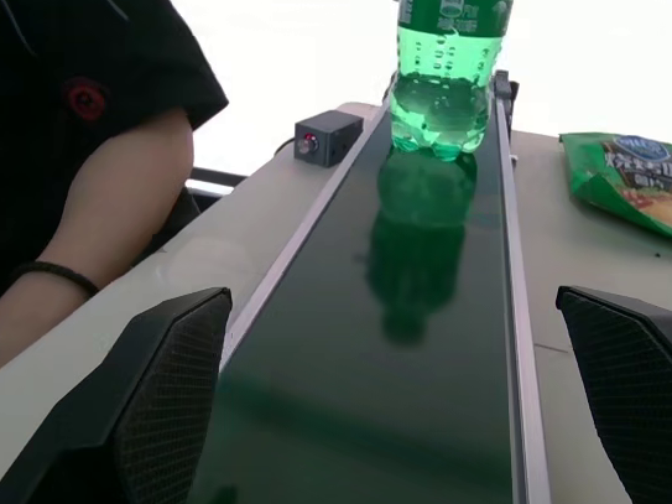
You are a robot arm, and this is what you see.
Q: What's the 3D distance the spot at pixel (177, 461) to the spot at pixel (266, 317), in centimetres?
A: 8.5 centimetres.
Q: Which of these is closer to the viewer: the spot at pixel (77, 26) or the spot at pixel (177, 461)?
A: The spot at pixel (177, 461).
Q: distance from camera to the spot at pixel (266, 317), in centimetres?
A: 15.7 centimetres.
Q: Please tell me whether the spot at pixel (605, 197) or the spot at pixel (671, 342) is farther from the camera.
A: The spot at pixel (605, 197).
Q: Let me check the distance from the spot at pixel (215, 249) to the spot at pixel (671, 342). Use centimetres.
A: 27.6 centimetres.
